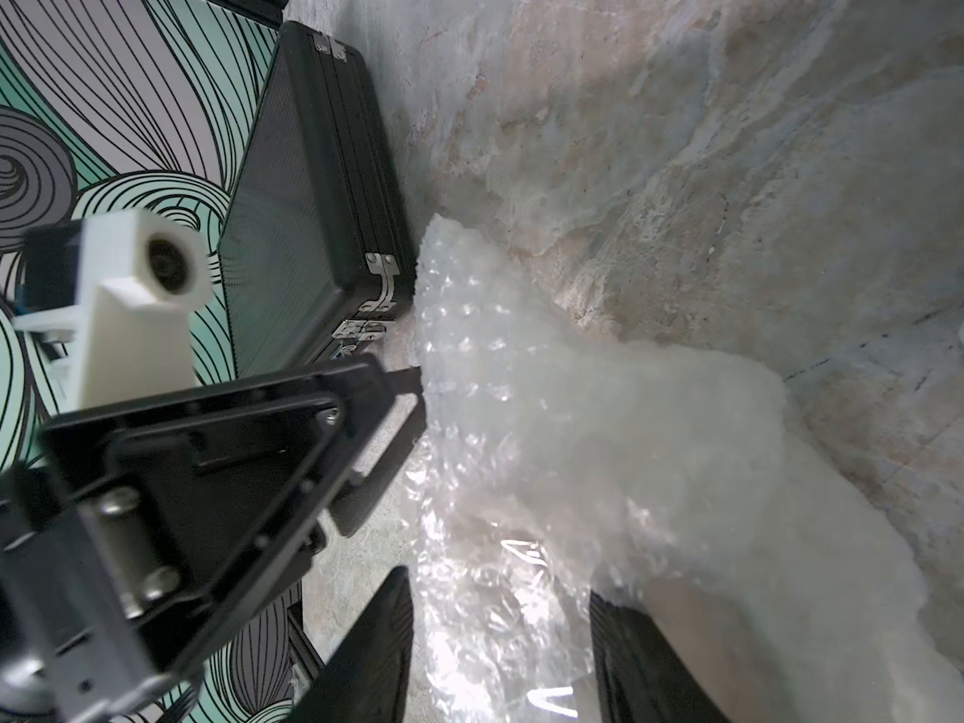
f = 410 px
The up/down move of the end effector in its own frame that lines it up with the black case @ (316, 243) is 0.026 meters up.
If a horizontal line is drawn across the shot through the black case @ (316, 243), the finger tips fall below it.
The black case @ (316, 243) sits 0.253 meters from the gripper's fingertips.
